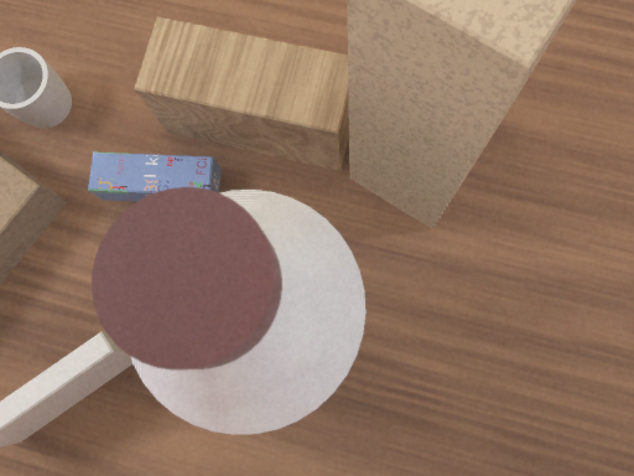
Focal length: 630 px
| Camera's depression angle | 78 degrees |
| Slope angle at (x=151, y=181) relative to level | 0 degrees |
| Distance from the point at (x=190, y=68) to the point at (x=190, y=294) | 18.4 centimeters |
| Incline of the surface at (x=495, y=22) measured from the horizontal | 0 degrees |
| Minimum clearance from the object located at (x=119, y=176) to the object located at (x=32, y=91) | 3.2 centimeters |
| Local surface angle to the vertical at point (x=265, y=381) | 25 degrees |
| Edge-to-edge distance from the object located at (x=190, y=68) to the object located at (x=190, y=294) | 4.9 centimeters |
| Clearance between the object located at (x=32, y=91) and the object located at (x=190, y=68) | 5.1 centimeters |
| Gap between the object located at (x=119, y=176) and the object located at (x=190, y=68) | 1.2 centimeters |
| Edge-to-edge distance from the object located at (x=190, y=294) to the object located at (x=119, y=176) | 4.0 centimeters |
